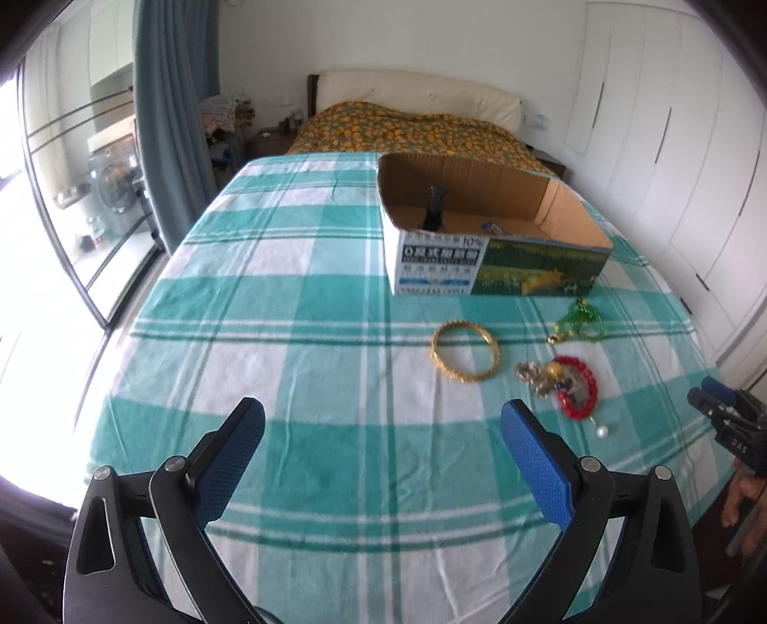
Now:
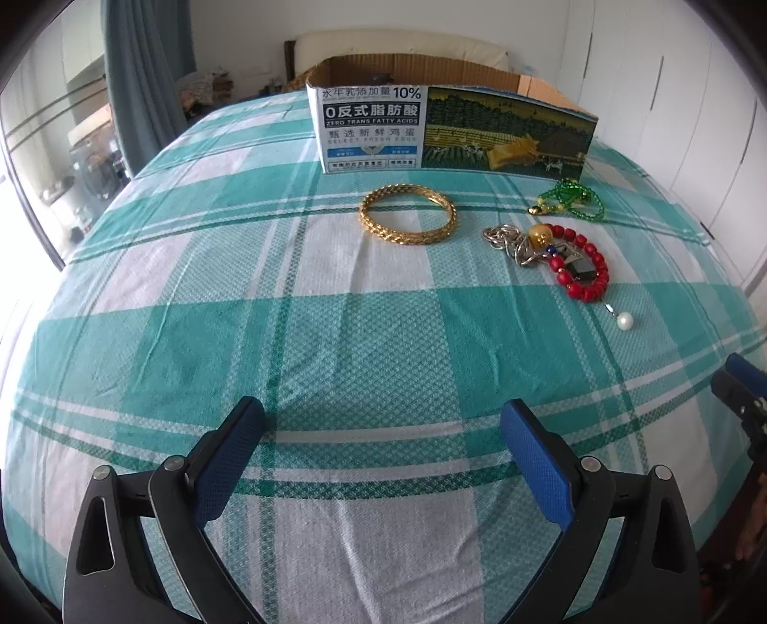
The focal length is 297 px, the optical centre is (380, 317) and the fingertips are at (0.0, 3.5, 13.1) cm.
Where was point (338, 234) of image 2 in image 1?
[417, 369]
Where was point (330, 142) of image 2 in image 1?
[403, 273]
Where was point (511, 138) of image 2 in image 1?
[542, 272]
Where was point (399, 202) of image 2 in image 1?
[457, 337]
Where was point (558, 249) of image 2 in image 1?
[565, 382]
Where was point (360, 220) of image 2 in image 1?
[432, 357]
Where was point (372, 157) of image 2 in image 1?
[433, 286]
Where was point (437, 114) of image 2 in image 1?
[491, 258]
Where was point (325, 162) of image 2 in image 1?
[395, 286]
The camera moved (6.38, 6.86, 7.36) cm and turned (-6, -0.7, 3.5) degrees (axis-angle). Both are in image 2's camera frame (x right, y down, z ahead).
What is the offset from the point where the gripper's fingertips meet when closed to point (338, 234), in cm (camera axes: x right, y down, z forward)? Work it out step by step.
Match in image 1: (417, 369)
Lens distortion: small
Corrected for the turn = (417, 369) rotated by (6, 0.7, -3.5) degrees = (422, 335)
Disparity in y = 335 - 234 = 101 px
Pixels from centre = 335 - 317 = 18 px
Depth = (focal length * move down - pixels from centre * move ahead) / disparity = (297 * 6.86 - 18 * 7.36) / 101 = (2037.42 - 132.48) / 101 = 1904.94 / 101 = 18.9 cm
Right of the camera ~ -2.8 cm
Down from the camera ~ -5.5 cm
Offset = (right, down, depth) - fingertips = (-2.8, -5.5, 18.9) - (0.0, 3.5, 13.1) = (-2.8, -9.0, 5.8) cm
Is that point where the fingertips would close? no
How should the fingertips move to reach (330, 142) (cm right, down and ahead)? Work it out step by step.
Match in image 1: (403, 273)
Lens distortion: too large to triangulate
Estimated depth ~ 21.1 cm
Right of the camera ~ -4.1 cm
Down from the camera ~ -14.4 cm
Offset = (right, down, depth) - fingertips = (-4.1, -14.4, 21.1) - (0.0, 3.5, 13.1) = (-4.1, -17.9, 8.0) cm
Is that point where the fingertips would close? no
